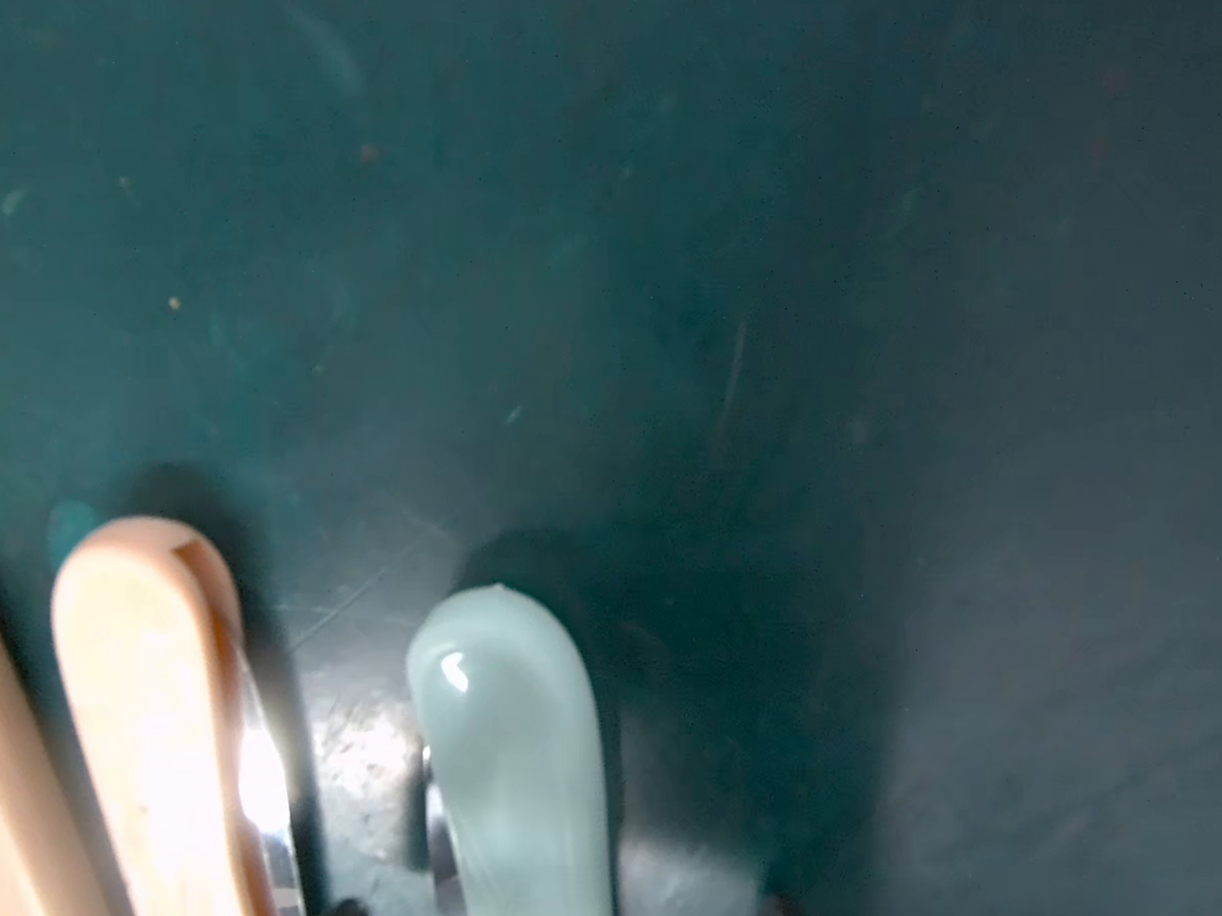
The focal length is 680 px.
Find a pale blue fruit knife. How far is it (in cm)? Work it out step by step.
Location: (505, 756)
Opposite edges: (462, 894), (612, 870)
Apparent size = √((612 − 462)² + (894 − 870)²) = 152 px
Real size ≈ 2.0 cm
Distance = focal length × real size ÷ apparent size = 680 × 2.0 ÷ 152 = 8.9 cm
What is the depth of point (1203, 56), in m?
0.061
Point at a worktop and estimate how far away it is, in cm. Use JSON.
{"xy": [1033, 377], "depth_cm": 7.0}
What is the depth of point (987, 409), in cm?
7.2
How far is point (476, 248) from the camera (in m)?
0.076
